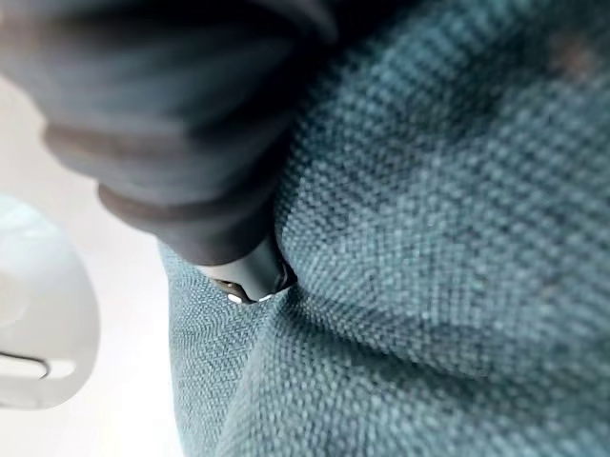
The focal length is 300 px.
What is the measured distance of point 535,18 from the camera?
0.143 feet

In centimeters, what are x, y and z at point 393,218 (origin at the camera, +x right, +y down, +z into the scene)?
(2.0, -0.5, 6.0)

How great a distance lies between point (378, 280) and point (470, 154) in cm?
2.8

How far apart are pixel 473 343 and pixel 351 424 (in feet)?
0.097

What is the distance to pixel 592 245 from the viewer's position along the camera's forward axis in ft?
0.150

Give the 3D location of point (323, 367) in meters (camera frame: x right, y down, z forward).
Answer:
(0.007, 0.028, 0.069)

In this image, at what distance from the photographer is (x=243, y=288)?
8.5 cm

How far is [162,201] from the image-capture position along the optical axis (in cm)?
6.3

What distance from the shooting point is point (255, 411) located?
0.077 m

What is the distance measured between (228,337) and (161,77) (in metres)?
0.082

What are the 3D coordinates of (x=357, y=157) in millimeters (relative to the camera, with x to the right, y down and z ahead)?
(13, -17, 61)

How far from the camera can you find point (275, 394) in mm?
74

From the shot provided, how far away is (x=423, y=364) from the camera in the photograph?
6.0cm

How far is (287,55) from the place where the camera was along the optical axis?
0.053 m

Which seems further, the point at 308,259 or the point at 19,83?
the point at 308,259

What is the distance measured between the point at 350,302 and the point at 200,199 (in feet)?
0.130

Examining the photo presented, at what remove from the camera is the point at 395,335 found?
0.208ft

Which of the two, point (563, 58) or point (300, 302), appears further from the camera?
point (300, 302)

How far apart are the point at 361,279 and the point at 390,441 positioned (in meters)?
0.032

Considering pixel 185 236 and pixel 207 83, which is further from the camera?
pixel 185 236
